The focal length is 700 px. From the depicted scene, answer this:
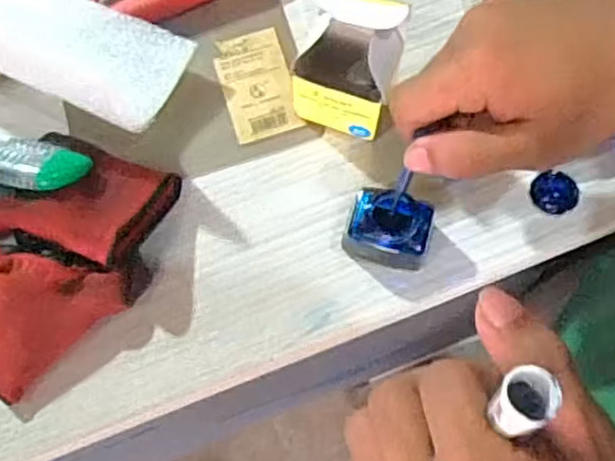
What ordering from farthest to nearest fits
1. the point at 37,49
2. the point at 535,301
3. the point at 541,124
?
the point at 535,301 > the point at 37,49 > the point at 541,124

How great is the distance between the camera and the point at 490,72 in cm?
29.9

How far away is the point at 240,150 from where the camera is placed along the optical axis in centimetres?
43.9

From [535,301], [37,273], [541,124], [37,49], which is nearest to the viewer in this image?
[541,124]

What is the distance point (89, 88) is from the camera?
42.7 cm

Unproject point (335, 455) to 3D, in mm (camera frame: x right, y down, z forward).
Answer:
(48, 389, 1212)

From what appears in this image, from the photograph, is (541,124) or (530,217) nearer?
(541,124)

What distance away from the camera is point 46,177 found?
403 millimetres

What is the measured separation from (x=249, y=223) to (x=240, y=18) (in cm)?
14.3

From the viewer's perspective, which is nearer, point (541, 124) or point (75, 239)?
point (541, 124)

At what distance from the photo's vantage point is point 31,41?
43.5cm

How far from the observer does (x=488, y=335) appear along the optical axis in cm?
23.9

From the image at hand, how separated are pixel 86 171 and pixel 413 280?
203mm

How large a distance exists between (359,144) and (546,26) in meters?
0.16

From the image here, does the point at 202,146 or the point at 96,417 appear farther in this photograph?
the point at 202,146

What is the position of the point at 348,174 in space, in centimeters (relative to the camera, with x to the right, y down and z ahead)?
(2.6, -3.5, 43.4)

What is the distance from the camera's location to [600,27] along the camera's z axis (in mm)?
293

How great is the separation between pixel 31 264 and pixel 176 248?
0.08 metres

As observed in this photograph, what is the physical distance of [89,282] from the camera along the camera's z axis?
0.39 metres

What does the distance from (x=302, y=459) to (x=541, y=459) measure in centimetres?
104.6

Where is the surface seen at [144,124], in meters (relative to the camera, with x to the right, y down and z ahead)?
(-0.100, -0.065, 0.426)

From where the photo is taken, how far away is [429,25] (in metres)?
0.46

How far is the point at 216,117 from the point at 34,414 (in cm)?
20.8
